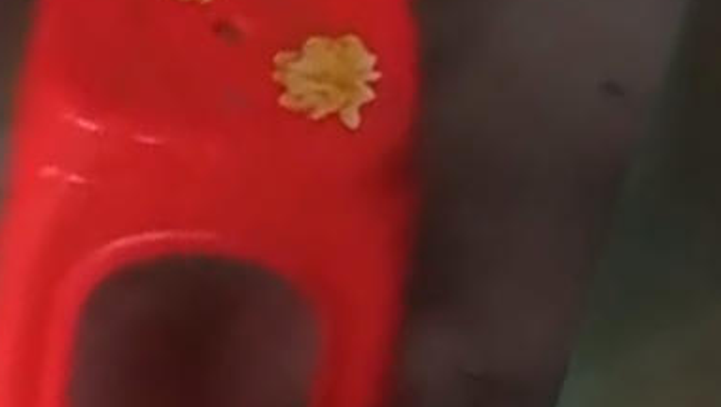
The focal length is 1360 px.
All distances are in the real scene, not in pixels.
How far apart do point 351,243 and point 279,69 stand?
0.168 meters

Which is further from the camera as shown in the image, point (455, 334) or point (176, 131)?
point (455, 334)

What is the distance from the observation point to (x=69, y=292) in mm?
1036

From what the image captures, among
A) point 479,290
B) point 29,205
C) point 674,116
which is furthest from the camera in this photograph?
point 479,290

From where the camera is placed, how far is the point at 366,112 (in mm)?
1023

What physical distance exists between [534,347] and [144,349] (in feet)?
1.326

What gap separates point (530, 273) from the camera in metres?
1.431

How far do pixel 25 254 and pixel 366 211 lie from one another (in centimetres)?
29.4

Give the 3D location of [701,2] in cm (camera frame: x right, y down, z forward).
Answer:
(25.2, -14.8, 104.0)

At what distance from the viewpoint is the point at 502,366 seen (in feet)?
4.765

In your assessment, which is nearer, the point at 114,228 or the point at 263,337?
the point at 114,228

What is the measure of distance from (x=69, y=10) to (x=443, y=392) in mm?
648

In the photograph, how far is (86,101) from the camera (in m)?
0.969

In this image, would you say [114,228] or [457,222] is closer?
[114,228]

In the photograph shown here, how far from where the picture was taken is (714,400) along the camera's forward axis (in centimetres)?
67.0

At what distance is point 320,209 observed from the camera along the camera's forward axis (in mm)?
946

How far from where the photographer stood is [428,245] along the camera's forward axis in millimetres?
1515

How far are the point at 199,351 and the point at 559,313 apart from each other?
1.218 ft

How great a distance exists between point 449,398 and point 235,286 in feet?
1.010

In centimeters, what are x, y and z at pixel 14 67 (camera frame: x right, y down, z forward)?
(-51.4, -20.3, 200.1)

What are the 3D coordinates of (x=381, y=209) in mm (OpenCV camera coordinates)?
(15, 4, 968)

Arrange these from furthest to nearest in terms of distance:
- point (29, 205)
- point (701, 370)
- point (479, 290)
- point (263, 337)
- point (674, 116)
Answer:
point (479, 290) → point (263, 337) → point (29, 205) → point (674, 116) → point (701, 370)

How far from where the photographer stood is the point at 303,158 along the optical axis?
98.1cm
